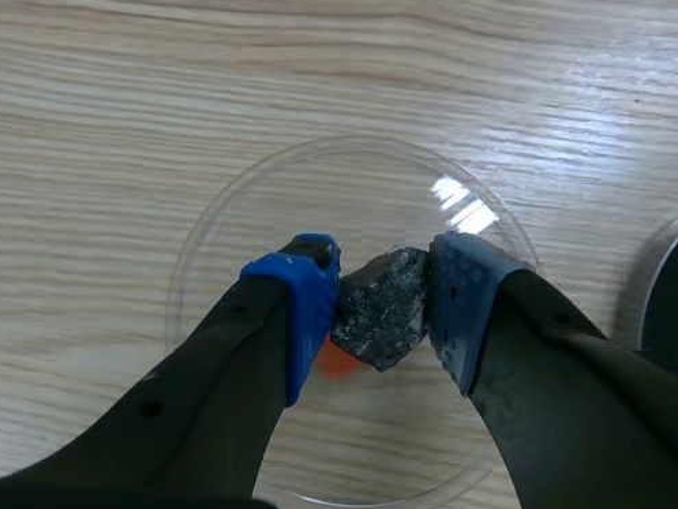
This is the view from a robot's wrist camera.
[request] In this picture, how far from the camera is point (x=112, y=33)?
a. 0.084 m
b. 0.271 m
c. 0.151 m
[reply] c. 0.151 m
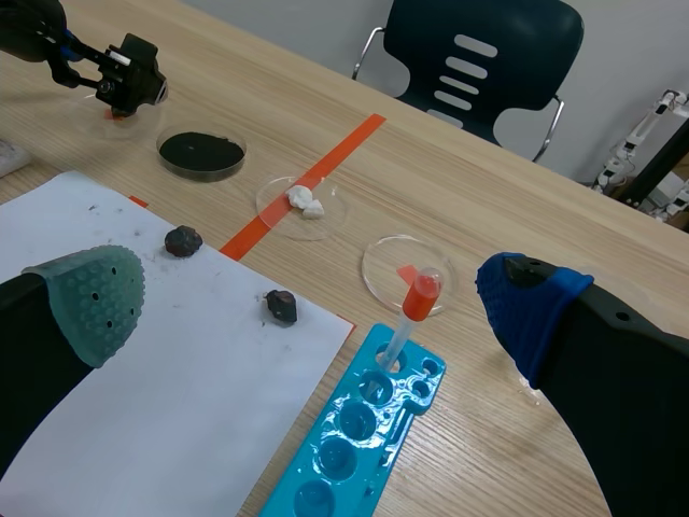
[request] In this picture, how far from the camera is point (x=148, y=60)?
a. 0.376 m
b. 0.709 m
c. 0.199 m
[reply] a. 0.376 m
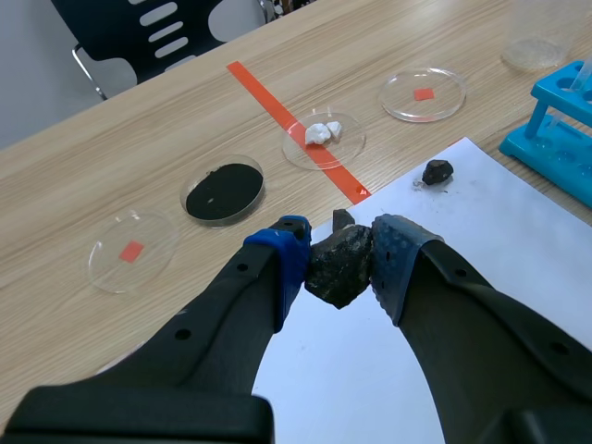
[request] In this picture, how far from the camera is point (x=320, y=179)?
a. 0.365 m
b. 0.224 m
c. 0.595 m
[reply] a. 0.365 m
